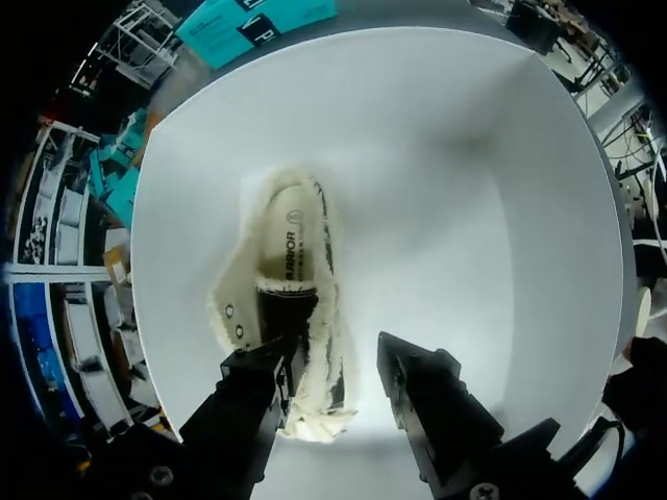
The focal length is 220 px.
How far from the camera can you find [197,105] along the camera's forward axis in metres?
0.10

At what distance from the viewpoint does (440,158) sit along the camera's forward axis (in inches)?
7.68

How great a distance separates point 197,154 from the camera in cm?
16.0

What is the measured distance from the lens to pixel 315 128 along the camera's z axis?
6.78 inches

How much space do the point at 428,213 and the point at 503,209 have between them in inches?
3.54

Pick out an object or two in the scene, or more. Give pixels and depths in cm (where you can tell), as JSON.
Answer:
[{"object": "white box", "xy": [469, 208], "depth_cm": 18.8}, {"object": "shoe", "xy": [293, 260]}]

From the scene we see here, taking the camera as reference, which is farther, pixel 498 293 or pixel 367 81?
pixel 498 293

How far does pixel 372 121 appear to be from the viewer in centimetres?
17.1

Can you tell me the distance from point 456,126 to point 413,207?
0.10 m

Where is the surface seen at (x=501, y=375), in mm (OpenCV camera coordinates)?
(183, 135, 172)

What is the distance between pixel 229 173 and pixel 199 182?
0.132 ft

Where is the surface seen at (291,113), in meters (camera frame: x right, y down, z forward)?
(-0.039, -0.114, 0.145)

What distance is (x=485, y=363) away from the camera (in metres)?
0.18

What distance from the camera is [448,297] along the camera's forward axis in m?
0.19

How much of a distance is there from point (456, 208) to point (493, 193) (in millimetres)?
52

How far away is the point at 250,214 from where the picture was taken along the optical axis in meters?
0.23
